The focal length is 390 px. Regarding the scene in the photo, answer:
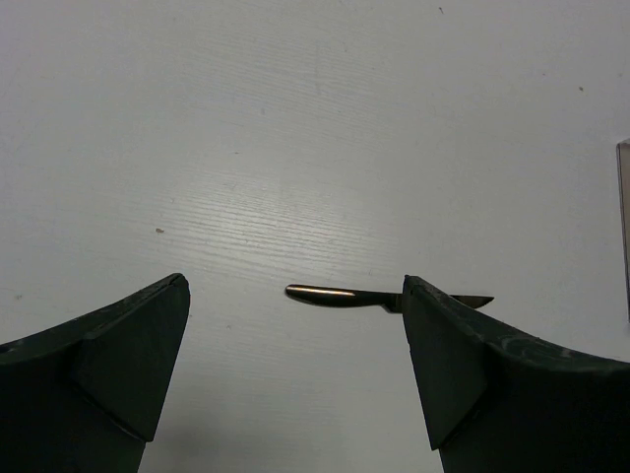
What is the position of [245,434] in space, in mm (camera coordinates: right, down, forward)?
(-53, 165, 328)

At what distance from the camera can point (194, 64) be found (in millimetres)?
376

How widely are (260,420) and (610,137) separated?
0.53 metres

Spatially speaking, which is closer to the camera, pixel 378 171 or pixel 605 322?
pixel 378 171

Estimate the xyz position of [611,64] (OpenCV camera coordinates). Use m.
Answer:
(0.398, -0.230, 0.501)

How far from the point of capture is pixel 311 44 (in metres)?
0.41

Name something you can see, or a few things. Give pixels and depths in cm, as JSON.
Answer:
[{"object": "dark knife", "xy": [345, 294], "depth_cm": 36.5}]

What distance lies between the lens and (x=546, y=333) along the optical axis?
16.08 inches

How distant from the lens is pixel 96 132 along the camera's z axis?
13.58 inches

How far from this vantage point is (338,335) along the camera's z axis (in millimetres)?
360

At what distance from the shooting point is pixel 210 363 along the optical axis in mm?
332

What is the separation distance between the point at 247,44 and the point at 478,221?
0.30 m

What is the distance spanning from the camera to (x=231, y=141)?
371 mm

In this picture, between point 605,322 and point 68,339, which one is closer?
point 68,339

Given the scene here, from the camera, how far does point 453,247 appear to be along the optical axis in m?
0.40

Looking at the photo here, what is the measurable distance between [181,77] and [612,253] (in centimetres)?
51.4

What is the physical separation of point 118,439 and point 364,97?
39.0cm

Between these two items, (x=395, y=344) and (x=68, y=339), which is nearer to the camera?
(x=68, y=339)
